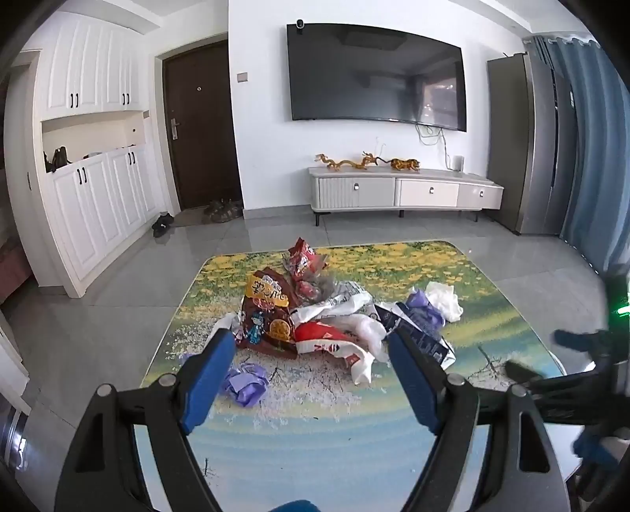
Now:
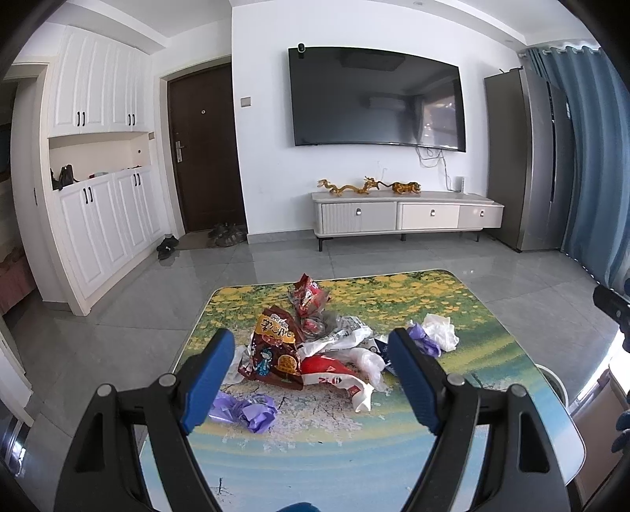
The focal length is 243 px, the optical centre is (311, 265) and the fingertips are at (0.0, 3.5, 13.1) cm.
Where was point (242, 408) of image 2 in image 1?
[230, 378]
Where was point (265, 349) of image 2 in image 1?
[256, 314]
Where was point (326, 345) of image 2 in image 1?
[322, 310]
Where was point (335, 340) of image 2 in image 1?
[332, 305]
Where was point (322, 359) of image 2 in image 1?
[318, 326]
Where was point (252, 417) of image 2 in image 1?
[241, 388]
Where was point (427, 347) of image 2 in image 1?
[431, 316]
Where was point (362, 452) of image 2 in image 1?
[361, 429]
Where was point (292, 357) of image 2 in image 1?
[285, 322]
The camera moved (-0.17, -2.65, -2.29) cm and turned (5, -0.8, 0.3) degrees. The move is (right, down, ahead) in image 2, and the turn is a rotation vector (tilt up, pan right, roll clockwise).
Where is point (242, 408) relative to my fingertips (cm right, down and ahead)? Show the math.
Match in image 1: (230, 378)
Lens distortion: too large to triangulate
Depth by eye ~ 22.2 cm
Right of the camera ~ -7.5 cm
Down from the camera ~ 15.5 cm
From the fingertips = (right, down, depth) - fingertips = (-7.5, 15.5, 22.2) - (0.0, 3.5, 13.1) = (-7.5, 12.0, 9.1) cm
Between the fingers? no
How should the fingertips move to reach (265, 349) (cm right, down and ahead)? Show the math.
Match in image 1: (256, 314)
Lens distortion: too large to triangulate
Depth by eye ~ 30.4 cm
Right of the camera ~ -6.2 cm
Down from the camera ~ 11.0 cm
From the fingertips = (right, down, depth) - fingertips = (-6.2, 11.0, 30.4) - (0.0, 3.5, 13.1) = (-6.2, 7.5, 17.3) cm
Between the fingers? no
